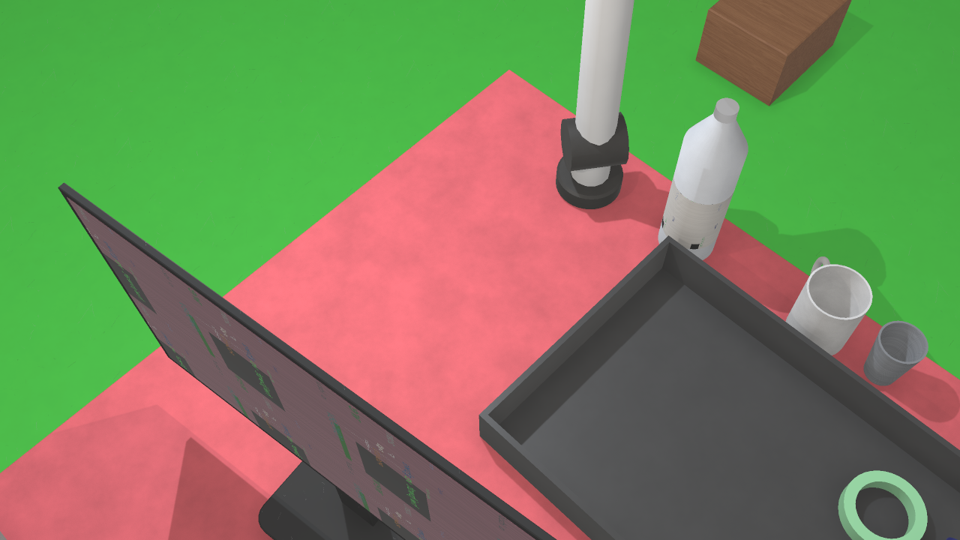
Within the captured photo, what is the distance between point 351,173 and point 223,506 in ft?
4.896

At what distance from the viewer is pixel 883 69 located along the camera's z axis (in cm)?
282.9

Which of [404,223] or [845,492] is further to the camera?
[404,223]

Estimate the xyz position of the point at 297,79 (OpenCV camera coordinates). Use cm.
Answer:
(-54.6, -57.1, 283.7)

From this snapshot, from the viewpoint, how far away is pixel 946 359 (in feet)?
7.622

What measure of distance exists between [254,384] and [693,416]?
24.90 inches

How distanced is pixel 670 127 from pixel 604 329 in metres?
1.450

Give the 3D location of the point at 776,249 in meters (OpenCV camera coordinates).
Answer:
(0.781, -0.054, 2.498)

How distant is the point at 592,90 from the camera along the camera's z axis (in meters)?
1.335

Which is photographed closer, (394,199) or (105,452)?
(105,452)

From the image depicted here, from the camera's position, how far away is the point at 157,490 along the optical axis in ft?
4.225

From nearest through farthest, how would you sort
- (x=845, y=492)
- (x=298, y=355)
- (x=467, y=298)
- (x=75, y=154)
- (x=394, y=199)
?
(x=298, y=355)
(x=845, y=492)
(x=467, y=298)
(x=394, y=199)
(x=75, y=154)

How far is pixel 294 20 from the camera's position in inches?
116.81

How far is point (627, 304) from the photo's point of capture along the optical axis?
1428mm

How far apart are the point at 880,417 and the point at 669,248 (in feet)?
1.220

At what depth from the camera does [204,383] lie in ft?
3.990

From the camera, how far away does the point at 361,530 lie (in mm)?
1246
